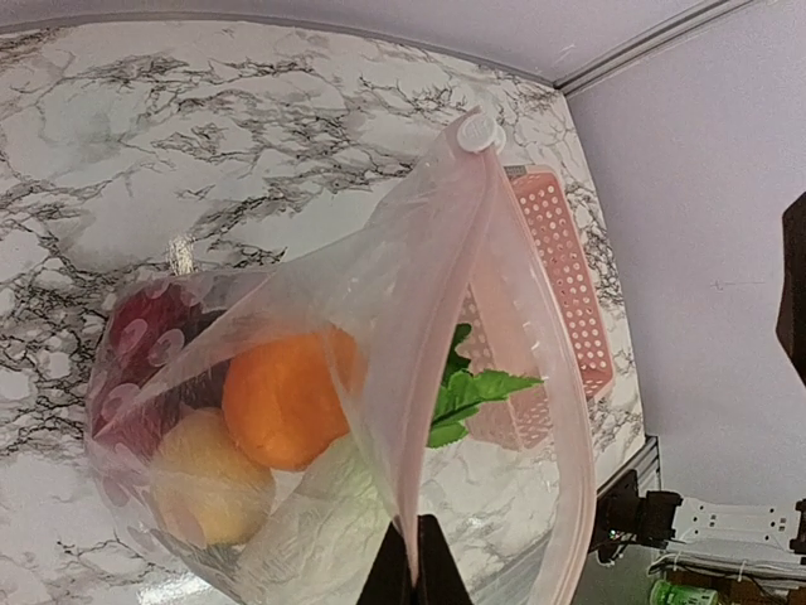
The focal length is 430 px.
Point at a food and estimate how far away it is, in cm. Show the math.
Location: (283, 397)
Endpoints: (261, 344), (301, 469)
Size in pixels = √((301 - 261)² + (469 - 344)²) = 131 px
True size ≈ 6.3 cm
Depth = focal length × true size / size in pixels = 430 × 6.3 / 131 = 20.7 cm
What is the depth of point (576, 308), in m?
0.530
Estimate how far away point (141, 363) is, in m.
0.246
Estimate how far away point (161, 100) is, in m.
0.323
